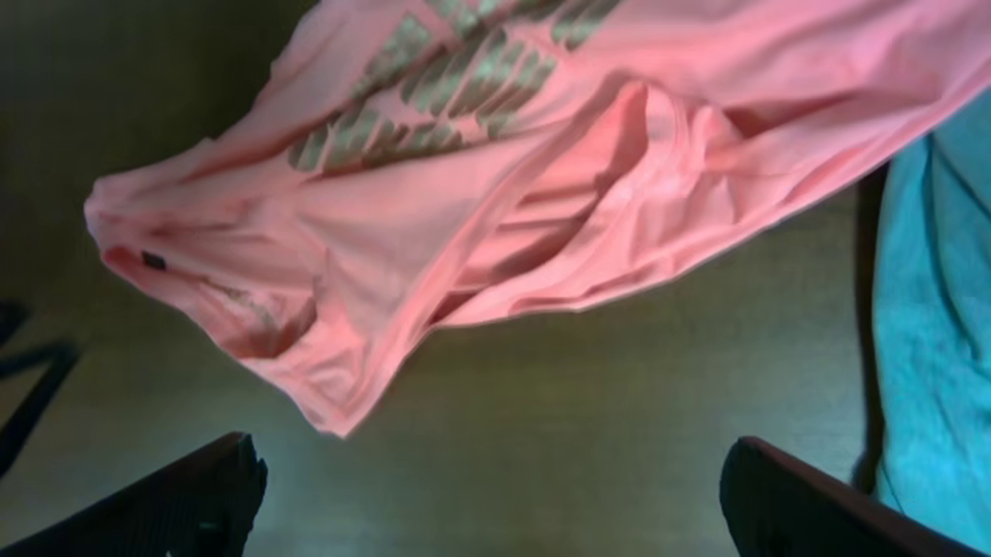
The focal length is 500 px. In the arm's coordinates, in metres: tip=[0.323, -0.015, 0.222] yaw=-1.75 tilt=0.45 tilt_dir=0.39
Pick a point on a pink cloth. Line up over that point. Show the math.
Pink cloth: pixel (573, 141)
Going straight down, the gripper lands at: (585, 314)
Error right in the image ≈ -0.007 m
Error up in the image ≈ 0.106 m
Image right, in the arm's axes = (cos(yaw), sin(yaw)) = (cos(-1.75), sin(-1.75)) = (-0.178, -0.984)
Image up, in the arm's axes = (-sin(yaw), cos(yaw)) = (0.984, -0.178)
Move = error right × image right + error up × image up = -0.007 × (-0.178, -0.984) + 0.106 × (0.984, -0.178) = (0.106, -0.012) m
New position = tip + move = (0.323, -0.015) + (0.106, -0.012) = (0.429, -0.027) m
Length of the move = √(0.106² + (-0.012)²) = 0.107 m
Lined up to begin with (within 0.02 m)? 0.107 ≥ 0.02, so no
